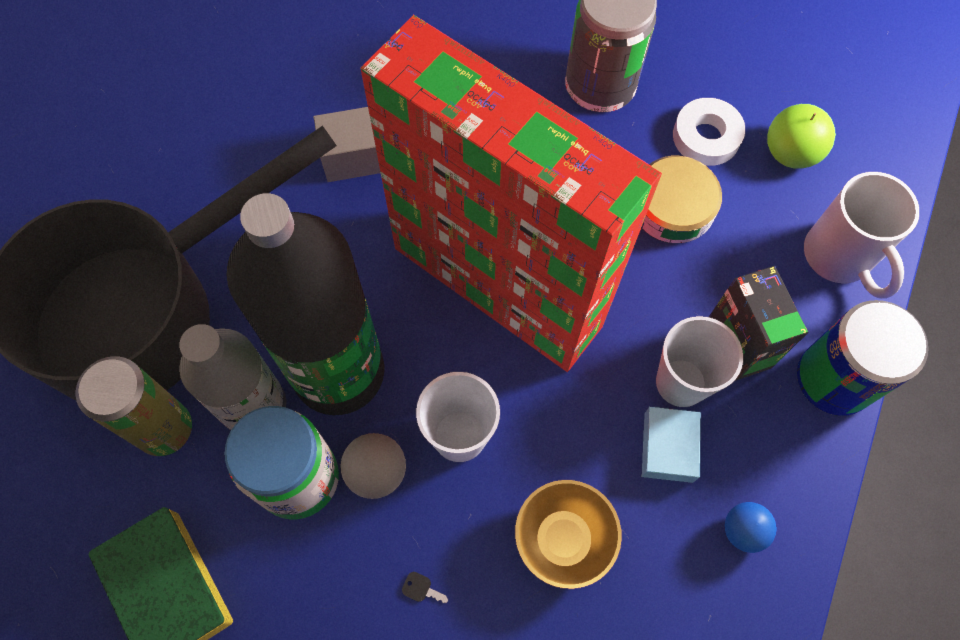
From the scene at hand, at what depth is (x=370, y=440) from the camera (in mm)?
752

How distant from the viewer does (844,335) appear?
2.386 ft

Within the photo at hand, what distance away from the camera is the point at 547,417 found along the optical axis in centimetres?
81.3

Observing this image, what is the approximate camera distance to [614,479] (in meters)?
0.79

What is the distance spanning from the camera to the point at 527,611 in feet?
2.46

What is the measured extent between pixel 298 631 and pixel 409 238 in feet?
1.18

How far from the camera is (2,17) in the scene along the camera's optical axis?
3.196 ft

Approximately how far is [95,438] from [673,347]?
0.54 metres

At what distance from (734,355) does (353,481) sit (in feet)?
1.13

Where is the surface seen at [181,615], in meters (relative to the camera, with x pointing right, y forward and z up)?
(-0.244, 0.716, -0.242)

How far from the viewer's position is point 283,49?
3.153 ft

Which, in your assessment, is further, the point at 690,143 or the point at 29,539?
the point at 690,143

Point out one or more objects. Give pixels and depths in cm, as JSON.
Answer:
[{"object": "bottle", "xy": [306, 305], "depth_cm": 58.7}]

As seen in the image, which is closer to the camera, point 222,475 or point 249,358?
point 249,358

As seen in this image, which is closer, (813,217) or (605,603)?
(605,603)

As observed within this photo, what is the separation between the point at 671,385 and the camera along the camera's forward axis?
0.76 metres

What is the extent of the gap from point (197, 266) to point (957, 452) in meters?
1.51

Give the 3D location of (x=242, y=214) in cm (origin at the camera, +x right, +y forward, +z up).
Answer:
(-14.6, 53.8, 6.5)
